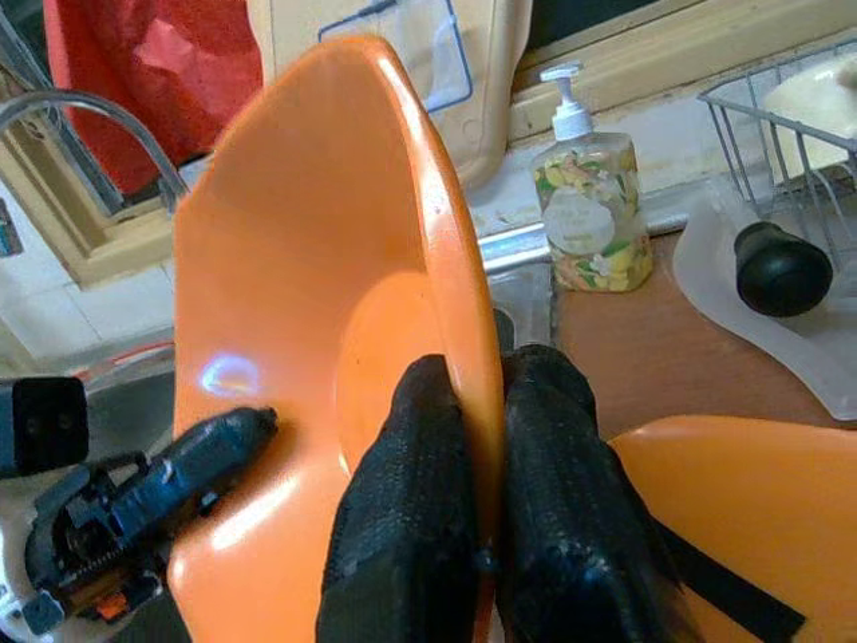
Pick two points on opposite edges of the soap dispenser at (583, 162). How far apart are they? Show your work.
Actual span ~ 18.1 cm
Opposite edges: (568, 65), (605, 291)
Apparent span = sqrt((605 - 568)**2 + (291 - 65)**2) = 229 px
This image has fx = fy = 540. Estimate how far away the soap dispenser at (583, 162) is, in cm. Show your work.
Depth = focal length * actual span / apparent span = 540 * 18.1 / 229 = 42.7 cm
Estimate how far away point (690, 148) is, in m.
0.504
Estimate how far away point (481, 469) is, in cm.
7.1
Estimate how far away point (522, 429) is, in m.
0.069
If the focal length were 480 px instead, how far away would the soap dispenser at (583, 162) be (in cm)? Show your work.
Depth = focal length * actual span / apparent span = 480 * 18.1 / 229 = 37.9 cm
